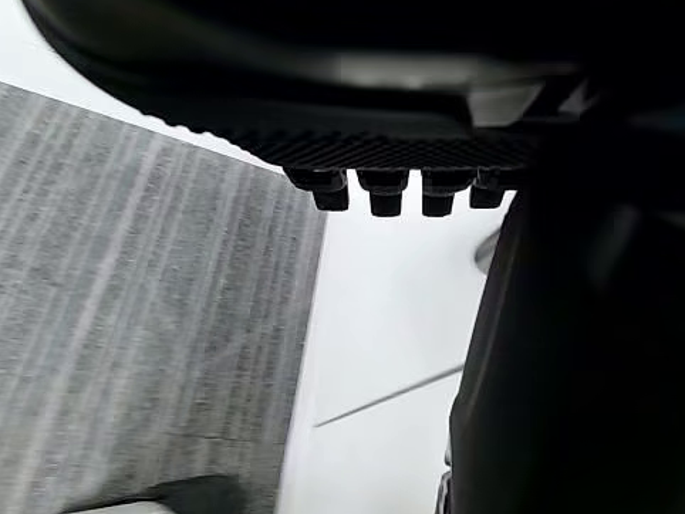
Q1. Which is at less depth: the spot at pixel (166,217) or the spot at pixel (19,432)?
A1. the spot at pixel (19,432)

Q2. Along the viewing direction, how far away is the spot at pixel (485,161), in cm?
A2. approx. 6.4 centimetres

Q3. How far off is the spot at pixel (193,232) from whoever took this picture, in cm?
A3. approx. 70.8 centimetres

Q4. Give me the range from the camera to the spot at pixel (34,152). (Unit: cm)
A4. approx. 67.9 centimetres

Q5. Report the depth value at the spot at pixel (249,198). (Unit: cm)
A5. approx. 76.5 centimetres

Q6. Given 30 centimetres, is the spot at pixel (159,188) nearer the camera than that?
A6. nope

